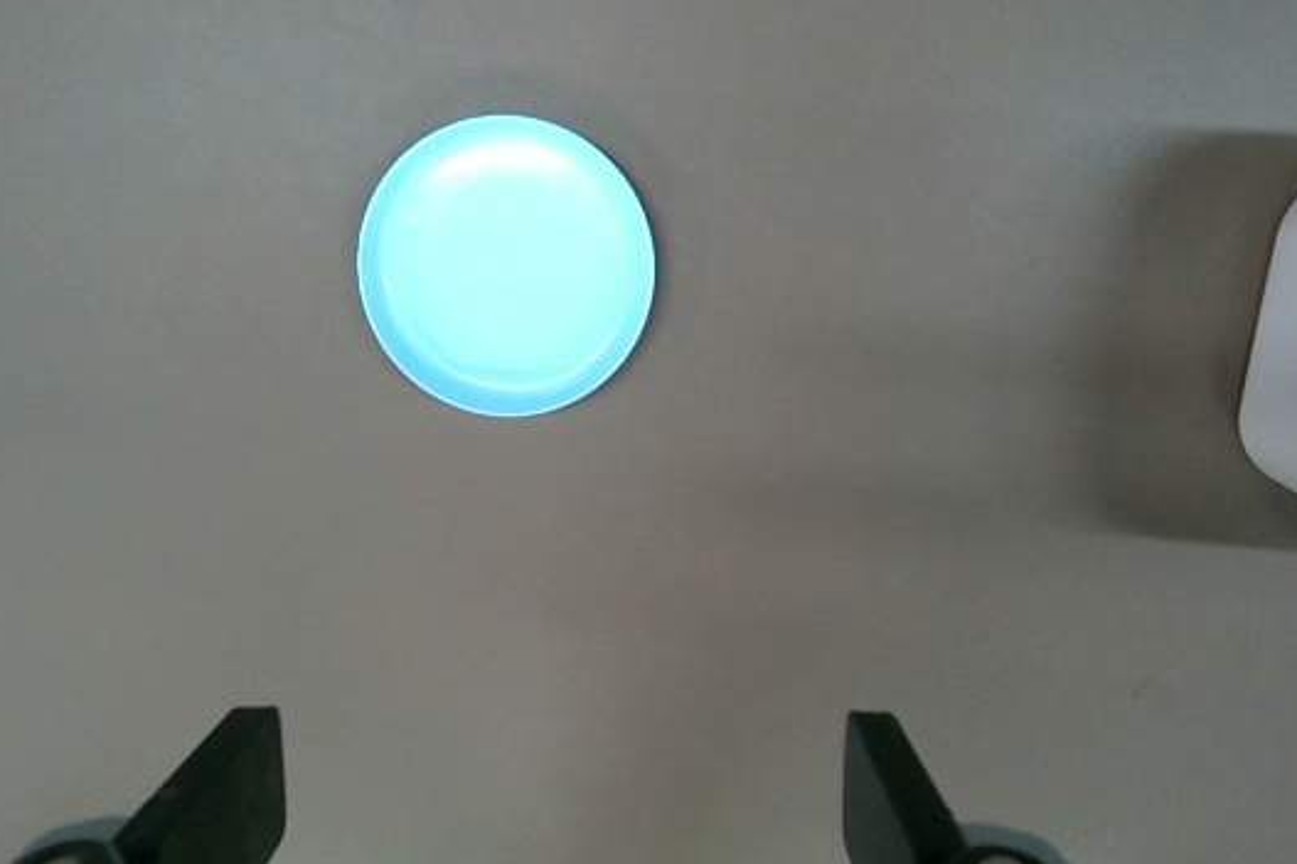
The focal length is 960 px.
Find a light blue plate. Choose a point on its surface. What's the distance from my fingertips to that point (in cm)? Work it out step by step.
Where the fingertips would meet: pixel (563, 765), depth ≈ 16.4 cm
Light blue plate: pixel (503, 244), depth ≈ 59.7 cm
Forward = object depth - fingertip depth = 59.7 - 16.4 = 43.3 cm
Right of the fingertips ≈ -6.4 cm
Down from the fingertips ≈ -16.2 cm
Straight-line distance = √(forward² + right² + down²) = √(43.3² + (-6.4)² + (-16.2)²) = 46.7 cm
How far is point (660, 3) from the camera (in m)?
0.567
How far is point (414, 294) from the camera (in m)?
0.605
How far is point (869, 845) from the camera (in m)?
0.138
